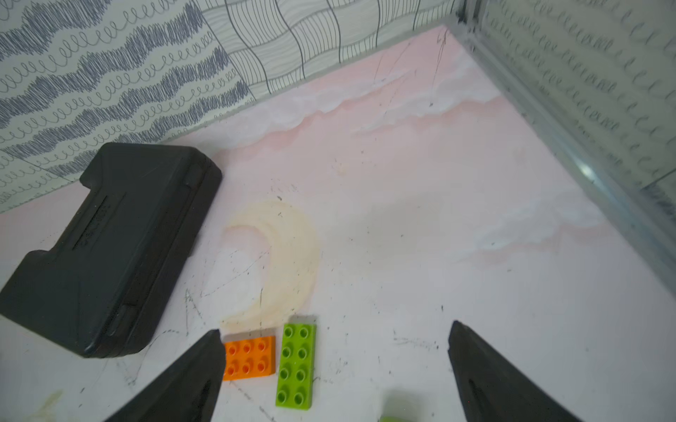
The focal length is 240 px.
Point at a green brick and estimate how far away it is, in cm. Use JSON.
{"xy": [296, 359], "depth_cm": 22.1}
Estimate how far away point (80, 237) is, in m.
0.28
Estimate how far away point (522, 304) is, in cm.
20.5
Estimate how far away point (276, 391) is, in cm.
22.5
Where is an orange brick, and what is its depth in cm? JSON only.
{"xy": [250, 361], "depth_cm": 23.1}
